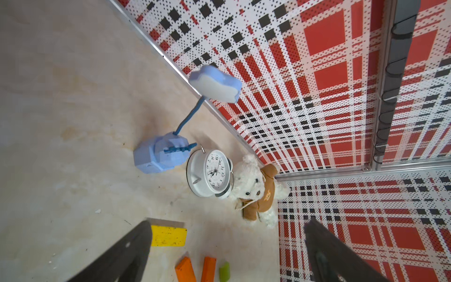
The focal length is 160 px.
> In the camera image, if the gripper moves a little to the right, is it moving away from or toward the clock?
away from
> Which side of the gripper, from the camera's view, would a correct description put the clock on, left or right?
left
